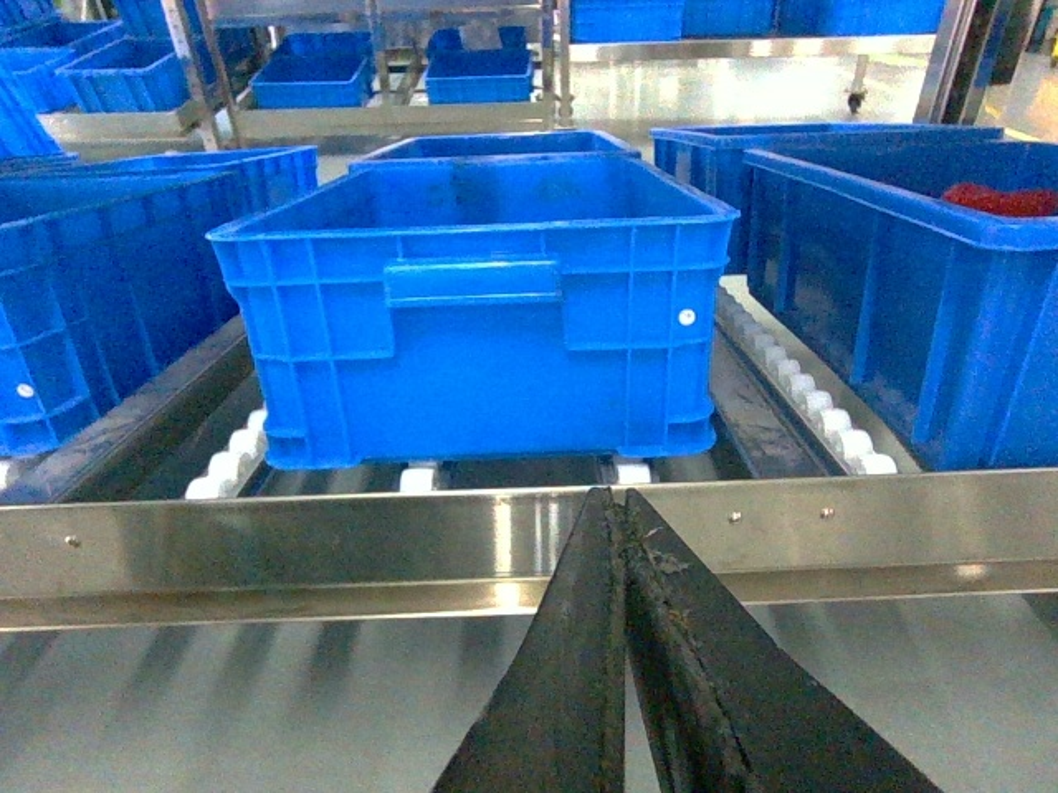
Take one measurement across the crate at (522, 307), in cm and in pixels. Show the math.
Physical span ≈ 28.9 cm
Opposite edges: (245, 318), (712, 301)
Apparent span = √((712 − 245)² + (318 − 301)²) = 467 px
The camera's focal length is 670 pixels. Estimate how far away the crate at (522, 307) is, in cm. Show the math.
Distance = focal length × physical span / apparent span = 670 × 28.9 / 467 = 41.5 cm
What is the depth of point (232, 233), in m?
0.391
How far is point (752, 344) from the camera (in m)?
0.687
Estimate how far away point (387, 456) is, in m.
0.453
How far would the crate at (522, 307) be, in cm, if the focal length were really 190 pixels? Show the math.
Distance = focal length × physical span / apparent span = 190 × 28.9 / 467 = 11.8 cm
